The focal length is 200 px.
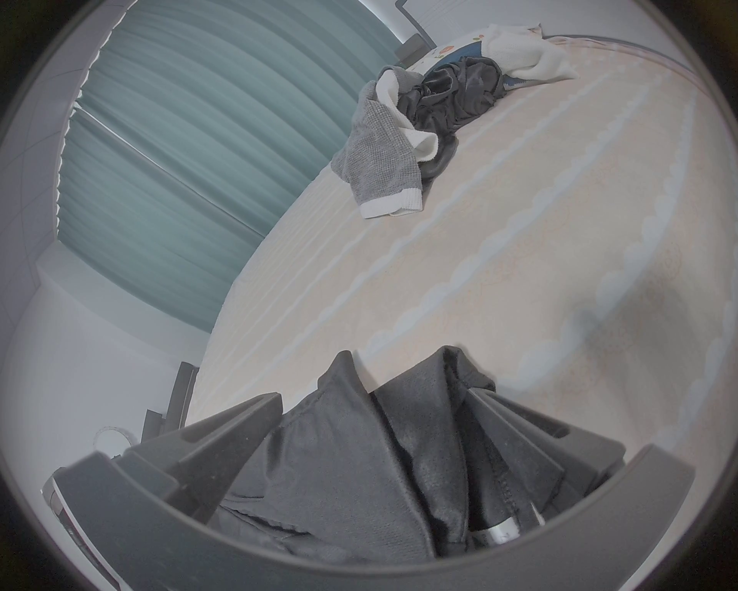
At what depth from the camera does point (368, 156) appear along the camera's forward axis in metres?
0.217

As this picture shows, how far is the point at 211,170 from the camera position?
1.047m

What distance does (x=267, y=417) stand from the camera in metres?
0.075

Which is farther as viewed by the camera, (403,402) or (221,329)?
(221,329)

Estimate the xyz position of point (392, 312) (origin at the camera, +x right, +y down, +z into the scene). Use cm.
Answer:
(1.9, 1.3, 16.3)

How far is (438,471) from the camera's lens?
80 millimetres

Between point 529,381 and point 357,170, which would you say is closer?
point 529,381

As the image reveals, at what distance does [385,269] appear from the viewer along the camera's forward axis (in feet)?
0.637

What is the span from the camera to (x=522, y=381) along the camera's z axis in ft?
0.264

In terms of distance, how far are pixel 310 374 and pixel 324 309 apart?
7.7 cm

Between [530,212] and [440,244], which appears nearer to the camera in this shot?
[530,212]

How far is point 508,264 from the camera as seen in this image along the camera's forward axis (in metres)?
0.113

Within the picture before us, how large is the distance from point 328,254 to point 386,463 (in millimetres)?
274

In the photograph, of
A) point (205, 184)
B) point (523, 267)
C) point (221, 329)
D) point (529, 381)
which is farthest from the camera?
point (205, 184)

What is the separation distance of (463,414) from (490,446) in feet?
0.071

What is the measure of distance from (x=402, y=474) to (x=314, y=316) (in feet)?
0.634

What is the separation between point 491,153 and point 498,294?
17.1 cm

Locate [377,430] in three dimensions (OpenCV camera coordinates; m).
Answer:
(0.006, 0.087, 0.114)

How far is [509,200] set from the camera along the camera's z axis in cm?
13.0

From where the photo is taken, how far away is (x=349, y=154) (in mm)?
236

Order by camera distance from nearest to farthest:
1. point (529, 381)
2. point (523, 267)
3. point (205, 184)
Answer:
point (529, 381)
point (523, 267)
point (205, 184)

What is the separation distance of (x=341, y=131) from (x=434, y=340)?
151.4 cm

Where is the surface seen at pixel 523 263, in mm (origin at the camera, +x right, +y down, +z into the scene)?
(98, -20, 106)
